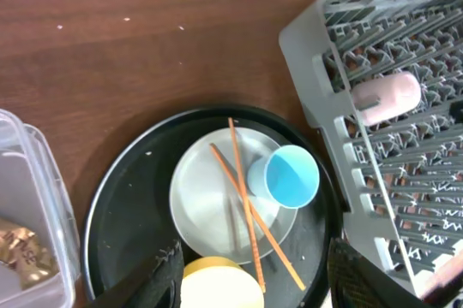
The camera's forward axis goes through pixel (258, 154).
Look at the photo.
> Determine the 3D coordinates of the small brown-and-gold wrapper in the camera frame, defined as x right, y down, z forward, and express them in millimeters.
(-249, 92, 279)
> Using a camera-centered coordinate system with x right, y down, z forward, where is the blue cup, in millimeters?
(34, 26, 373)
